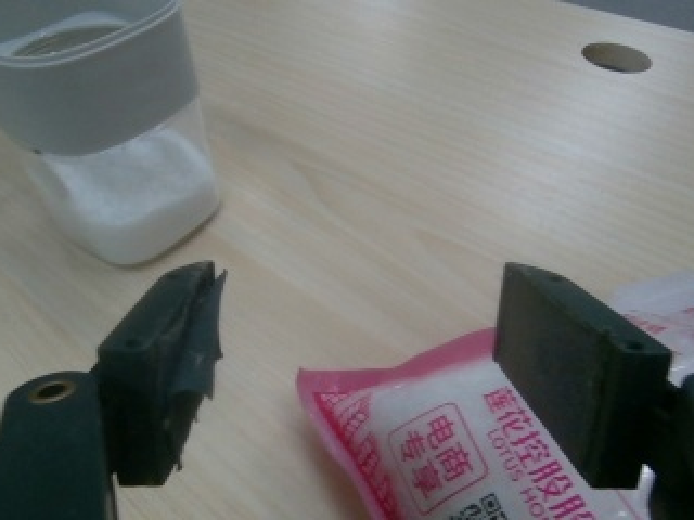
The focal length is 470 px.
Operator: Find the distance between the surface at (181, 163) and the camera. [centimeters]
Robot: 20.5 cm
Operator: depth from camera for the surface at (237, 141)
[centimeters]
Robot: 28.7 cm
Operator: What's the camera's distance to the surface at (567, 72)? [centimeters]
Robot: 35.9 cm
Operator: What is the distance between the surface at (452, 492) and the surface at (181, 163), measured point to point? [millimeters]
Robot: 165 mm
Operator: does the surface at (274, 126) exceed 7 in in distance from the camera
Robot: yes
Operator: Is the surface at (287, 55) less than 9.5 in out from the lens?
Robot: no
